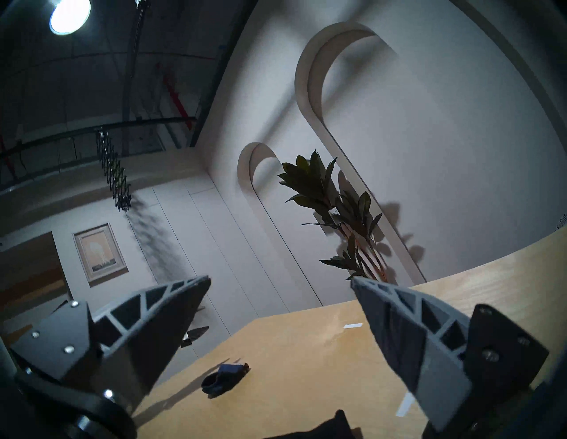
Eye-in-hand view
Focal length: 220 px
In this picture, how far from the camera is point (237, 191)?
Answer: Around 2777 millimetres.
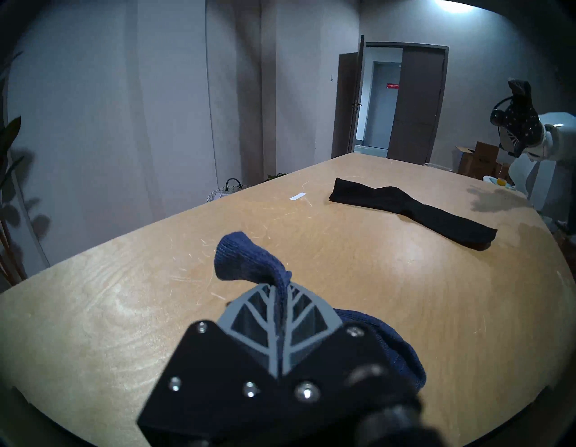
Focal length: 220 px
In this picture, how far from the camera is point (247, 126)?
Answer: Around 2140 millimetres.
